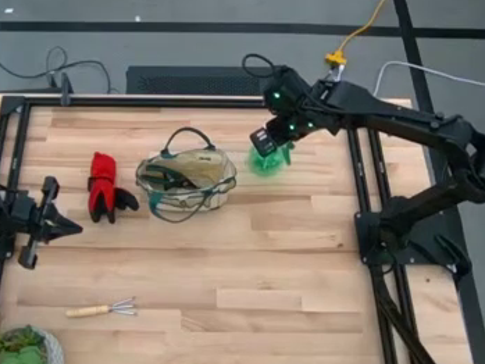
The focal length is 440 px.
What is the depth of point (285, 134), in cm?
91.7
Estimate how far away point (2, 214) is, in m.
0.850
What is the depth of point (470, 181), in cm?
66.9
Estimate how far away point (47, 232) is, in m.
0.845
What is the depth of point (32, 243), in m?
0.853
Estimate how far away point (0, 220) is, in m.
0.850
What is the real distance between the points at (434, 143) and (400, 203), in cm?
25.0
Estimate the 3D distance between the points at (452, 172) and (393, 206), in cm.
22.7
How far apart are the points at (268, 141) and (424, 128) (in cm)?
29.5
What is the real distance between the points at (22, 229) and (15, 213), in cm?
5.4
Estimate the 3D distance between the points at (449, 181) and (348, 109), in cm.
22.3
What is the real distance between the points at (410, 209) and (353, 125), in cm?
23.3
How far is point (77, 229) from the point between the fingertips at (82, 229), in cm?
1.2
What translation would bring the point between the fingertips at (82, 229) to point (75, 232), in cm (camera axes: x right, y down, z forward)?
-1.2, 0.4, -0.7
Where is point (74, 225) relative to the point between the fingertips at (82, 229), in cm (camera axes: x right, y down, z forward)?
-1.5, -0.9, -0.5
